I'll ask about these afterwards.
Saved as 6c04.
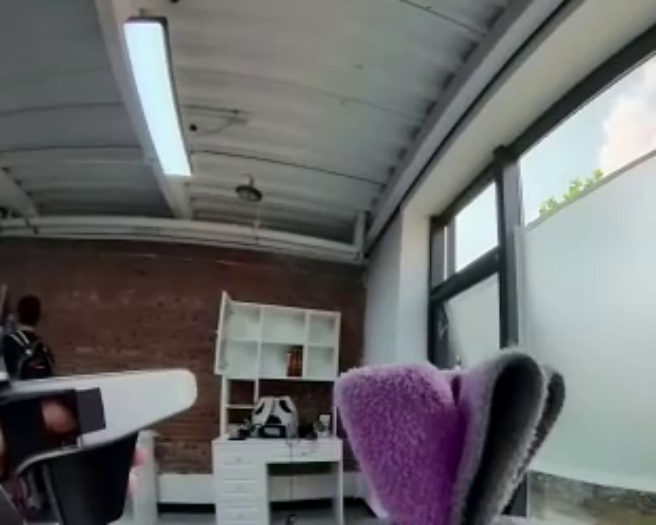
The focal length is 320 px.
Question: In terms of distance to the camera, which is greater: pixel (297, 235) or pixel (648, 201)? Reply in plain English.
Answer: Pixel (297, 235), I'd say.

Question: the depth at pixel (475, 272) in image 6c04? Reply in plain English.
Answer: Its depth is about 1.84 metres.

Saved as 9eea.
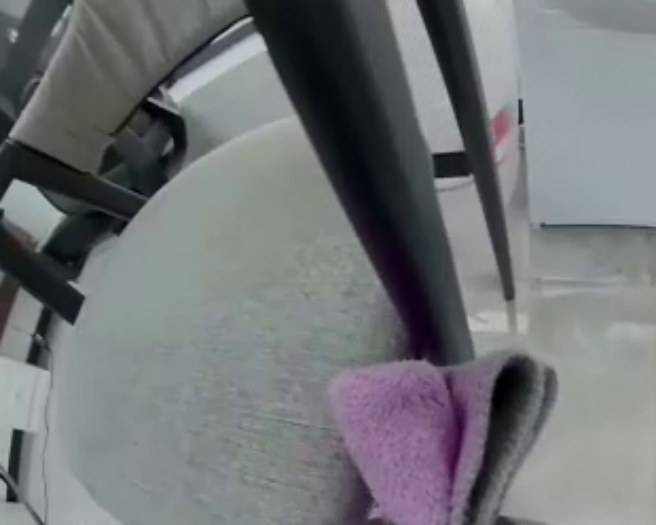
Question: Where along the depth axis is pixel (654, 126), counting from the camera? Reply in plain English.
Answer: It's about 0.33 metres away.

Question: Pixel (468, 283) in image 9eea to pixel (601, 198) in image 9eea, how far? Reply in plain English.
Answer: My estimate is 0.31 metres.

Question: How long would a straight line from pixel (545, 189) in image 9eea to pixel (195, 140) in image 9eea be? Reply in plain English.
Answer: About 1.13 metres, straight-line.

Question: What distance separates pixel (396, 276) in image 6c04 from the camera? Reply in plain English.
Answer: That's 2.49 metres.

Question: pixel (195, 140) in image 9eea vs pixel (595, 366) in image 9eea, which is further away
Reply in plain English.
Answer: Looks like pixel (195, 140) in image 9eea.

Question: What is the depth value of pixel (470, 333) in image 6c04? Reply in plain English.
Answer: Estimated at 1.89 metres.

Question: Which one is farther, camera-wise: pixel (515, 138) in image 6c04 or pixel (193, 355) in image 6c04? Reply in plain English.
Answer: pixel (193, 355) in image 6c04

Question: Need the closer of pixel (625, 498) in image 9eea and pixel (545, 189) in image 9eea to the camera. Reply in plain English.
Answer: It looks like pixel (625, 498) in image 9eea is nearer.

